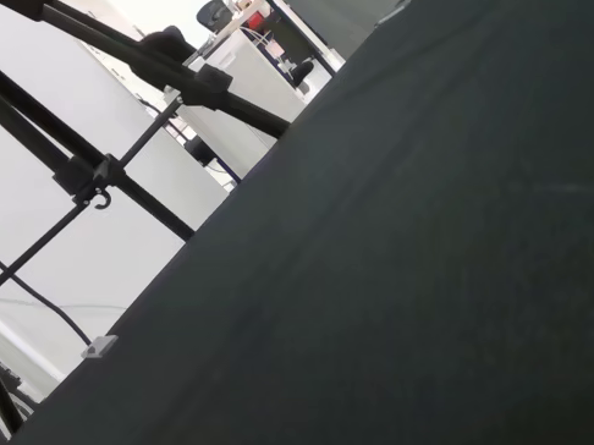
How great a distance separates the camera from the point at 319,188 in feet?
1.464

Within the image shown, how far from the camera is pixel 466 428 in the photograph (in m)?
0.186

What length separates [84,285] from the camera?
7.670ft

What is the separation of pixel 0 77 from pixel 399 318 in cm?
67.2

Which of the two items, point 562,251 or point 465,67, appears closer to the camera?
point 562,251

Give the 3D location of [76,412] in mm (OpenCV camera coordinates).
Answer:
(-130, 112, 451)

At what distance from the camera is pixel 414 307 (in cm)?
25.0

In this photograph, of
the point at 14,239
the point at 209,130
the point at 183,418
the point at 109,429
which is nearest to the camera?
the point at 183,418

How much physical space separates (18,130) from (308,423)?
634 millimetres

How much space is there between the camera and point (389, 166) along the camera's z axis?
1.257 feet

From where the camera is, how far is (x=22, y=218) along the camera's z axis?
2.149 m

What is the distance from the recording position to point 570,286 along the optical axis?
198 millimetres

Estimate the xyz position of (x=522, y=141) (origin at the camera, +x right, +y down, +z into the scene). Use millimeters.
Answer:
(88, -32, 289)

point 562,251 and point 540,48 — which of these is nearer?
point 562,251

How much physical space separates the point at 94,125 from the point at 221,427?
220.3 cm

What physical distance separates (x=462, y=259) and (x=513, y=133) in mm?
76

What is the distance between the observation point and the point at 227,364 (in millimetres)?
333

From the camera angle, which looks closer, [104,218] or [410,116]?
[410,116]

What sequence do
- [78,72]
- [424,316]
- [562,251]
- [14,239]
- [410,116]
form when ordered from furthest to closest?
[78,72] > [14,239] > [410,116] > [424,316] > [562,251]

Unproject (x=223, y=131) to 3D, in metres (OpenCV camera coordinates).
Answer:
(-0.310, -0.383, 3.122)

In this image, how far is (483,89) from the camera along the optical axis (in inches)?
14.45

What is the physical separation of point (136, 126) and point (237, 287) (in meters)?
2.160

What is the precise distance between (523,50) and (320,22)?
6.259 ft
